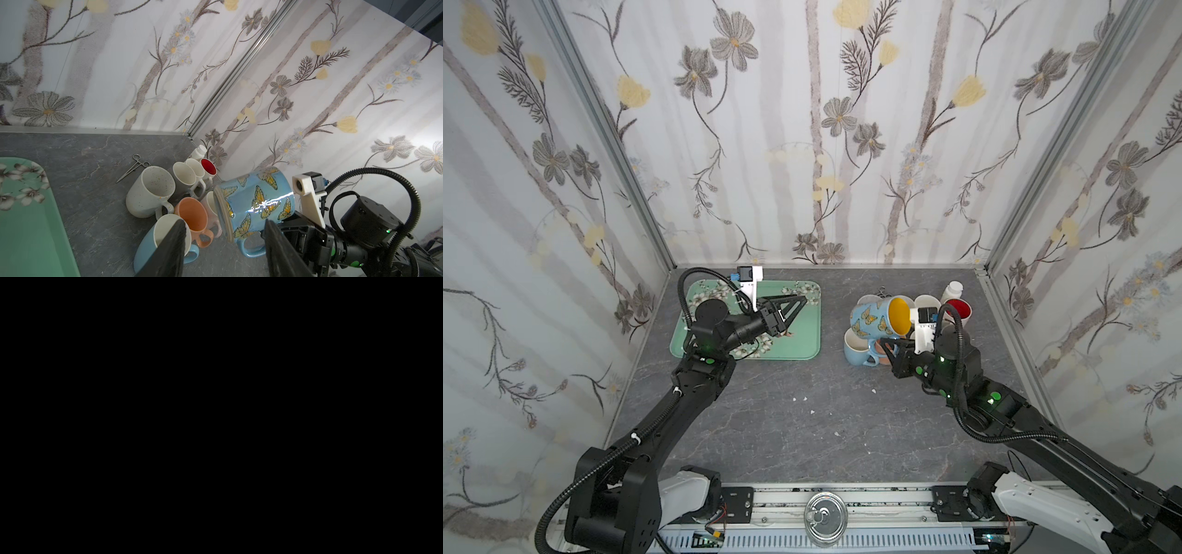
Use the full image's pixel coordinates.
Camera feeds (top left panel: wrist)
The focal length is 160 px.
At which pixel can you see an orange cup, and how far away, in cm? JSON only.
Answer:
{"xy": [191, 216], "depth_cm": 41.2}

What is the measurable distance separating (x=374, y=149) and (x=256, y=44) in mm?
676

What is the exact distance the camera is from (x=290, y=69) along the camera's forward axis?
739mm

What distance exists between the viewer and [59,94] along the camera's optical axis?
38.4cm

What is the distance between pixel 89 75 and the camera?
403 millimetres

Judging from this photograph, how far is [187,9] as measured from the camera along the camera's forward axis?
1.520ft

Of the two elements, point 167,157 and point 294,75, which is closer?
point 167,157

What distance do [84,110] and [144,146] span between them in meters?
0.195

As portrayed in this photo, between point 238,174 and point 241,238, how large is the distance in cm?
61.8

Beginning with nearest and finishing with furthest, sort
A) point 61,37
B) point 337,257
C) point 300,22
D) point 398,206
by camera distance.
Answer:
1. point 337,257
2. point 61,37
3. point 398,206
4. point 300,22

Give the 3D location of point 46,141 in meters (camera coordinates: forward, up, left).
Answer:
(0.360, -0.009, 0.423)

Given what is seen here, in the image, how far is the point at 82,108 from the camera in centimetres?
44.2

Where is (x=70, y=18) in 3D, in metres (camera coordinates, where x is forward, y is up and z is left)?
(0.315, 0.226, 0.321)

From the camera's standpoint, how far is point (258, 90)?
79.8 centimetres

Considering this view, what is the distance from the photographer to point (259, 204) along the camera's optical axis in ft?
0.734

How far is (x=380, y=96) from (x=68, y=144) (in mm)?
1049

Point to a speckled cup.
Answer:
(151,192)

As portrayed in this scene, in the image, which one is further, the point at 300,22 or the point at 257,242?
the point at 300,22

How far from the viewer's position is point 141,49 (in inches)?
17.75
